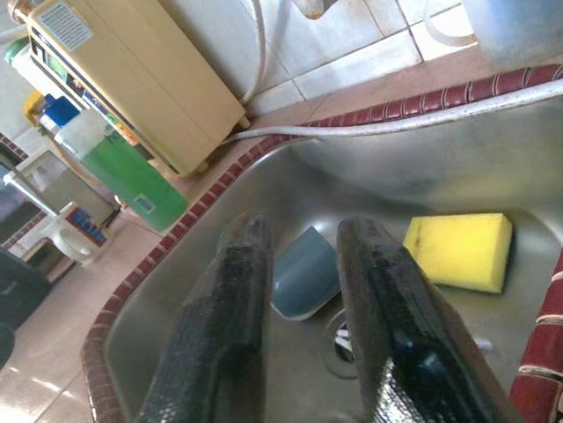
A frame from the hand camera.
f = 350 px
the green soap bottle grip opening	0.058 m
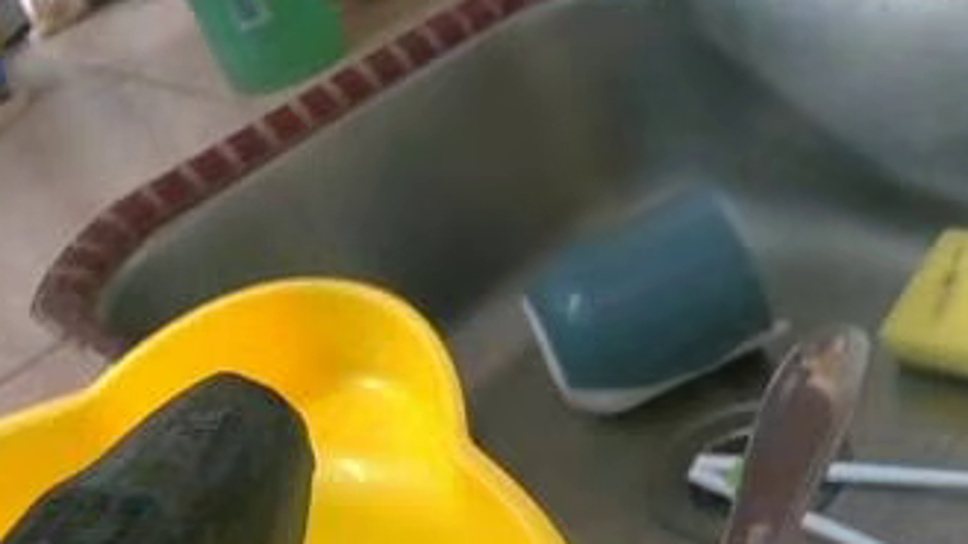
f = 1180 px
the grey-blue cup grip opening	0.096 m
